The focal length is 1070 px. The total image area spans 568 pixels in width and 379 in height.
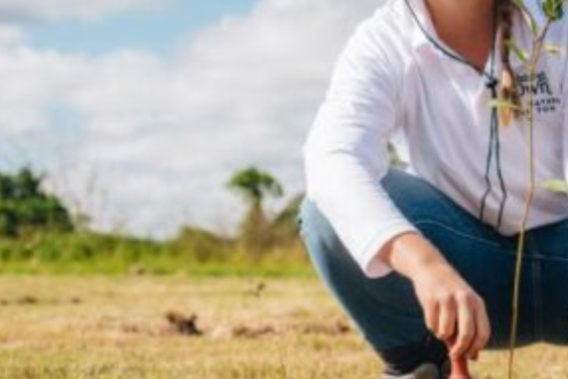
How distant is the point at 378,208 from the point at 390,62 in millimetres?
642

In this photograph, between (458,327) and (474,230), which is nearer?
(458,327)

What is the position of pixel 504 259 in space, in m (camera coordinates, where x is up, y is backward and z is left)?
(-0.21, -3.27, -0.68)

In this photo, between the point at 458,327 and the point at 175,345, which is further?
the point at 175,345

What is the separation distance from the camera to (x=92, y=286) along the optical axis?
51.6ft

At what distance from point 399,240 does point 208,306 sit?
8.08m

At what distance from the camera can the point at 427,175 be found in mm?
3375

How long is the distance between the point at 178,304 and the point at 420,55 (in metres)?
8.15

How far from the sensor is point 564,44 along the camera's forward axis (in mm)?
3020

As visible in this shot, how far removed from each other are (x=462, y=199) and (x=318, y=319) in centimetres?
529

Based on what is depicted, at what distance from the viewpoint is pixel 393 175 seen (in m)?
3.32

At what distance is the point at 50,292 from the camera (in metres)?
14.1

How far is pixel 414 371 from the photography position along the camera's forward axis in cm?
335

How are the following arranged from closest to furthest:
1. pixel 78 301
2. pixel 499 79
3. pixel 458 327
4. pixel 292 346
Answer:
pixel 458 327, pixel 499 79, pixel 292 346, pixel 78 301

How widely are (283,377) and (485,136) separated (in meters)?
2.47

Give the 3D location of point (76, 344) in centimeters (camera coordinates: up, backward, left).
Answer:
(-103, -735, 138)

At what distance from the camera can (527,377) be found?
533cm

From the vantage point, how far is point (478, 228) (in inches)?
130

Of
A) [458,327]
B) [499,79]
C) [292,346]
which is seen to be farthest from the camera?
[292,346]

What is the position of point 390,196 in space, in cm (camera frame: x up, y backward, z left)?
(-2, -326, -33)

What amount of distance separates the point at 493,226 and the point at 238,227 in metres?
19.9

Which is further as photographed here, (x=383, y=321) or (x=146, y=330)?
(x=146, y=330)

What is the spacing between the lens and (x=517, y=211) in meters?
3.22
